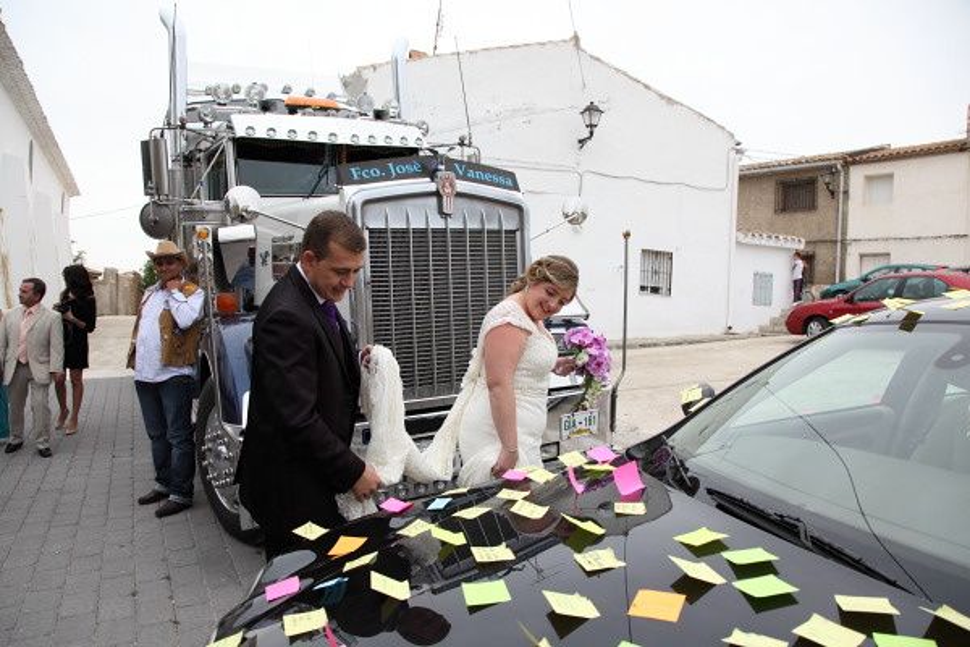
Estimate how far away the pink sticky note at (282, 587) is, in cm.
183.5
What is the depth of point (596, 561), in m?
1.681
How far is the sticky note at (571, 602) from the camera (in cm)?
148.4
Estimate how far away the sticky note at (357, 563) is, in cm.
186.1
